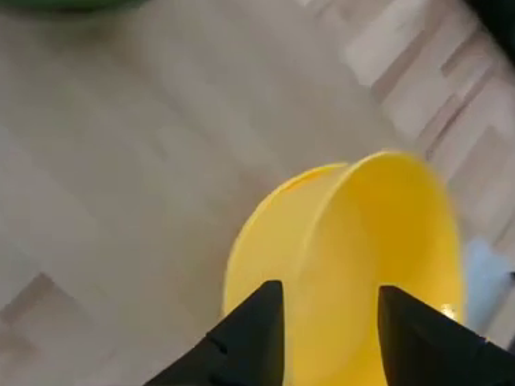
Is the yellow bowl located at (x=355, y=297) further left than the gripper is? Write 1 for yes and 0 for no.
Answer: 0
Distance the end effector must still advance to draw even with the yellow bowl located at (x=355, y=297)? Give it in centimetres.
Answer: 10.5
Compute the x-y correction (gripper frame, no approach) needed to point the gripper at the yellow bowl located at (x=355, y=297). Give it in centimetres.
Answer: 1.9 to the right / 5.7 down
